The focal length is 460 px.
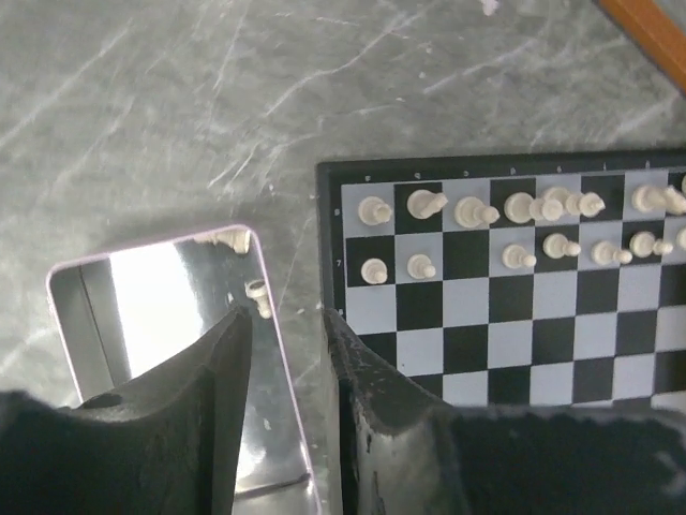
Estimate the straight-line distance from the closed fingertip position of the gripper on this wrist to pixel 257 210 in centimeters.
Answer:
15.7

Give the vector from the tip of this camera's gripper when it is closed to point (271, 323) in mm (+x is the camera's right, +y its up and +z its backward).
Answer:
(-29, -25, -156)

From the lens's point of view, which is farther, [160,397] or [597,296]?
[597,296]

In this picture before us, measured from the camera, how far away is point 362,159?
30.1 centimetres

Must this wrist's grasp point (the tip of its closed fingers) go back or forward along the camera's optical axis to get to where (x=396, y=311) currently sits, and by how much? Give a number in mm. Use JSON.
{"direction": "forward", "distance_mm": 155}

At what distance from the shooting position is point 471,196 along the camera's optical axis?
0.989 ft

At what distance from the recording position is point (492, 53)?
308 millimetres

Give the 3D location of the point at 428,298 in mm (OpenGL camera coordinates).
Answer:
(55, -27, -307)

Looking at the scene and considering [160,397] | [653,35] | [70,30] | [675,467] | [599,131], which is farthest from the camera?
[599,131]

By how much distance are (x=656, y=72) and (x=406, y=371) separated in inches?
10.44

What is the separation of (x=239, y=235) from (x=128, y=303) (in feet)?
0.28

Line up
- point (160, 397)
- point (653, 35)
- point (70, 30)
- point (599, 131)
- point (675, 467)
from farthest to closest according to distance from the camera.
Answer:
point (599, 131) → point (653, 35) → point (70, 30) → point (160, 397) → point (675, 467)

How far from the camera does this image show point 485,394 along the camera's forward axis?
0.32 meters

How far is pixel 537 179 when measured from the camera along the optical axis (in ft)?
1.01

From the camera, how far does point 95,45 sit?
0.26m

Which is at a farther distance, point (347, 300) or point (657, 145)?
point (657, 145)

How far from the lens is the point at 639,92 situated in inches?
13.07

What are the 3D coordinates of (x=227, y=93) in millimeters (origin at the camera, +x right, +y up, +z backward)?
(-71, 100, -280)

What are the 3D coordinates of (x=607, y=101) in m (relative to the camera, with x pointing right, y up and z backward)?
(0.178, 0.106, -0.328)

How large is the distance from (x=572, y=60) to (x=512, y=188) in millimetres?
98

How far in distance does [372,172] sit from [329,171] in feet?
0.09

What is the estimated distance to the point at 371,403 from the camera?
0.07m

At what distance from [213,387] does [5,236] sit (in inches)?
10.30

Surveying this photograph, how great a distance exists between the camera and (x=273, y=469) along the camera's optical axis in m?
0.32

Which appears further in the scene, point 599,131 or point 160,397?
point 599,131

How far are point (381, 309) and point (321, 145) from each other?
0.366 feet

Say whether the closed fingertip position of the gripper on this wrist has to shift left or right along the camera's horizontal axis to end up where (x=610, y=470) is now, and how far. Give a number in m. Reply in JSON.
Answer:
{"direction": "right", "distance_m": 0.037}
